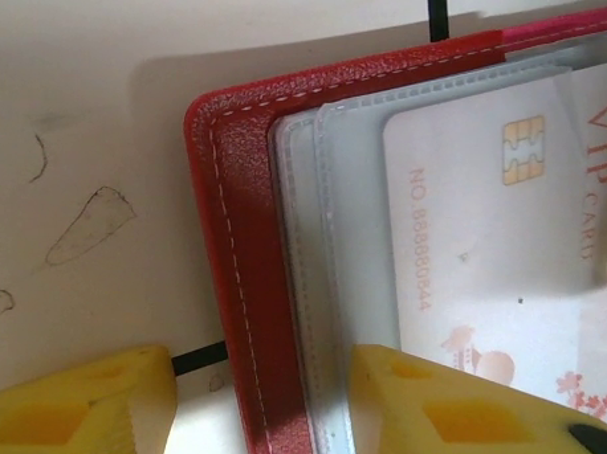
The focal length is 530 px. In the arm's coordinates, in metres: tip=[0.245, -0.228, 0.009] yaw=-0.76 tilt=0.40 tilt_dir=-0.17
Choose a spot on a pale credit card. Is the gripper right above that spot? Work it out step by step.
Pale credit card: pixel (513, 181)
Where the gripper would land: (255, 368)
Gap right in the picture ≈ 0.047 m
Gap up in the picture ≈ 0.032 m
Picture right, in the arm's axes = (cos(yaw), sin(yaw)) = (cos(-0.76), sin(-0.76)) = (0.725, -0.689)
Picture up, in the arm's axes = (-sin(yaw), cos(yaw)) = (0.689, 0.725)
Move = gap right × picture right + gap up × picture up = 0.047 × (0.725, -0.689) + 0.032 × (0.689, 0.725) = (0.056, -0.009) m
New position = tip + move = (0.245, -0.228) + (0.056, -0.009) = (0.301, -0.237) m
Distance to move = √(0.056² + (-0.009)²) = 0.057 m
Lined up (within 0.02 m)? 0.057 ≥ 0.02, so no
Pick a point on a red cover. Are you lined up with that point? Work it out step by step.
Red cover: pixel (228, 122)
Where the gripper would land: (255, 368)
Gap right in the picture ≈ -0.006 m
Gap up in the picture ≈ 0.045 m
Picture right, in the arm's axes = (cos(yaw), sin(yaw)) = (cos(-0.76), sin(-0.76)) = (0.725, -0.689)
Picture up, in the arm's axes = (-sin(yaw), cos(yaw)) = (0.689, 0.725)
Move = gap right × picture right + gap up × picture up = -0.006 × (0.725, -0.689) + 0.045 × (0.689, 0.725) = (0.027, 0.037) m
New position = tip + move = (0.245, -0.228) + (0.027, 0.037) = (0.272, -0.191) m
Distance to move = √(0.027² + 0.037²) = 0.046 m
Lined up (within 0.02 m)? 0.046 ≥ 0.02, so no
